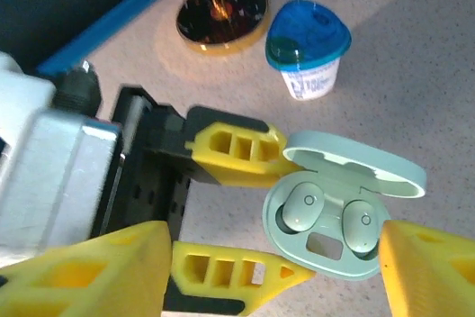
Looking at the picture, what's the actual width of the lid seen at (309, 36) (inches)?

3.7 inches

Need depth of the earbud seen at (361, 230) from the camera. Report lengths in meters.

0.147 meters

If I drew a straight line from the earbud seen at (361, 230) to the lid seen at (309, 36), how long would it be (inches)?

11.4 inches

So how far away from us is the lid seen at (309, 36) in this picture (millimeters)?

404 millimeters

